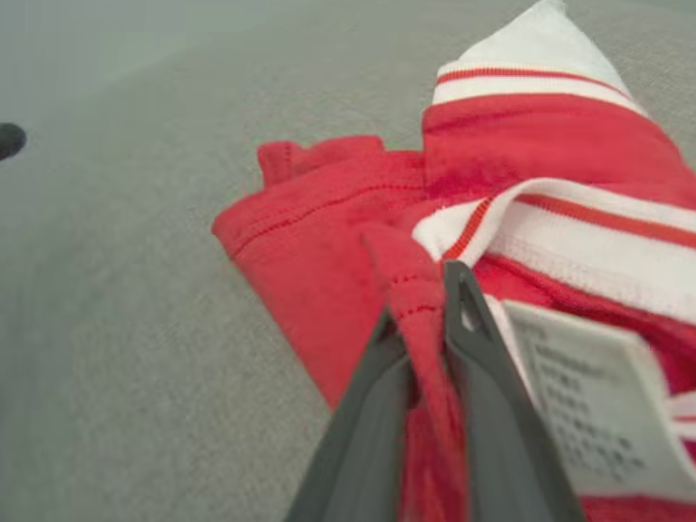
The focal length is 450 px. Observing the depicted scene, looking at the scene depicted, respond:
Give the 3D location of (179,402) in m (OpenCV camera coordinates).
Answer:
(-0.057, 0.048, 0.165)

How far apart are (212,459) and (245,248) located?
0.070 meters

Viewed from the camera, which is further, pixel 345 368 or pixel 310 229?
pixel 310 229

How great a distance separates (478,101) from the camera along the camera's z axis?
0.430 ft

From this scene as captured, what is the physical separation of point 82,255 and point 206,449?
0.138 meters

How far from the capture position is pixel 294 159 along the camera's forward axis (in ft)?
0.621

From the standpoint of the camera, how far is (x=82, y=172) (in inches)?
11.50

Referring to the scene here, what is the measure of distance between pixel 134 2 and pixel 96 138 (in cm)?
57.8

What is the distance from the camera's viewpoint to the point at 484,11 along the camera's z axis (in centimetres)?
31.4

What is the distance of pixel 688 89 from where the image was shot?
0.196 m

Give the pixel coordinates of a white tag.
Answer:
(598, 406)

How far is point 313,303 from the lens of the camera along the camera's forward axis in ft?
0.499

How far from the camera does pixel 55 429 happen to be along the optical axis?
0.181 metres

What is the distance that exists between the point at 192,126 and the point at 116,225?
0.266ft

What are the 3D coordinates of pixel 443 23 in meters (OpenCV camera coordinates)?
(0.068, -0.173, 0.310)

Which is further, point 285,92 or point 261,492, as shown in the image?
point 285,92

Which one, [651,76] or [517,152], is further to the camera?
[651,76]

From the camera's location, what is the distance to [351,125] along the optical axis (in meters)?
0.239
